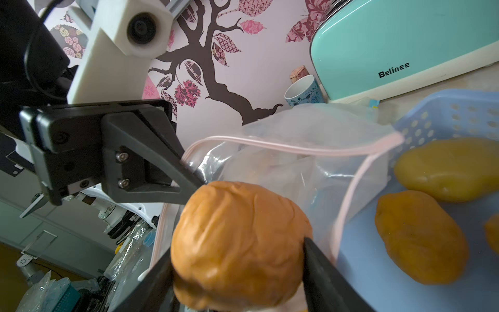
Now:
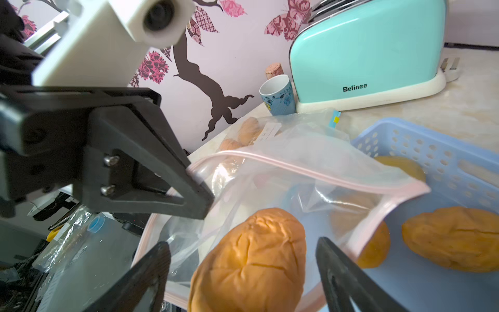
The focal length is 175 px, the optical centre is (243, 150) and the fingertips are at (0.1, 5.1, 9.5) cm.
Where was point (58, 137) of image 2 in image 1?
[79, 139]
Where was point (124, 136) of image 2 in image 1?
[125, 133]
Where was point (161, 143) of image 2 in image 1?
[160, 138]
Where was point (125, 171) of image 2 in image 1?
[137, 168]
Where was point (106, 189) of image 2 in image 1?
[121, 182]
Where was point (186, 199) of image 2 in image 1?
[181, 187]
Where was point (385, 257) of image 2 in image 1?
[463, 270]
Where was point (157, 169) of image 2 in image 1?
[154, 161]
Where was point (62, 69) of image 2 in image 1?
[84, 89]
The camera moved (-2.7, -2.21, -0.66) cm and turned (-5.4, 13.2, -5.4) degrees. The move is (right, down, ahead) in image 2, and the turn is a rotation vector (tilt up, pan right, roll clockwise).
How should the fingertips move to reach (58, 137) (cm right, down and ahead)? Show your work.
Same point in image 1: (79, 139)
Lens distortion: small
With the camera's turn undone = (79, 139) rotated by (5.4, -13.2, 5.4) degrees = (-21, 93)
Shift in x = -21 − 58 = -79 px
Pixels from centre = -21 − 243 = -264 px
Depth = (focal length × move right − pixels from centre × move ahead) / shift = (175 × (-2.7) − (-264) × (-0.66)) / (-79) = (-472.5 − 174.24) / (-79) = -646.74 / (-79) = 8.2 cm
Right of the camera = (x − centre x) × depth / focal length = (58 − 243) × 8.2 / 175 = -8.7 cm
Down from the camera = (y − centre y) × depth / focal length = (137 − 150) × 8.2 / 175 = -0.6 cm
From the fingertips = (right, down, depth) − fingertips = (-8.7, -0.6, 8.2) − (0.1, 5.1, 9.5) = (-8.8, -5.7, -1.3) cm
Is that point where the fingertips would close? no
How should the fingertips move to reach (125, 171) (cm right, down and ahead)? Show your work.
Same point in image 1: (137, 168)
Lens distortion: small
With the camera's turn undone = (137, 168) rotated by (5.4, -13.2, 5.4) degrees = (71, 139)
Shift in x = 71 − 125 = -54 px
Pixels from centre = 71 − 243 = -172 px
Depth = (focal length × move right − pixels from centre × move ahead) / shift = (175 × (-2.7) − (-172) × (-0.66)) / (-54) = (-472.5 − 113.52) / (-54) = -586.02 / (-54) = 10.9 cm
Right of the camera = (x − centre x) × depth / focal length = (125 − 243) × 10.9 / 175 = -7.3 cm
Down from the camera = (y − centre y) × depth / focal length = (171 − 150) × 10.9 / 175 = 1.3 cm
From the fingertips = (right, down, depth) − fingertips = (-7.3, 1.3, 10.9) − (0.1, 5.1, 9.5) = (-7.4, -3.8, 1.4) cm
Is that point where the fingertips would close? no
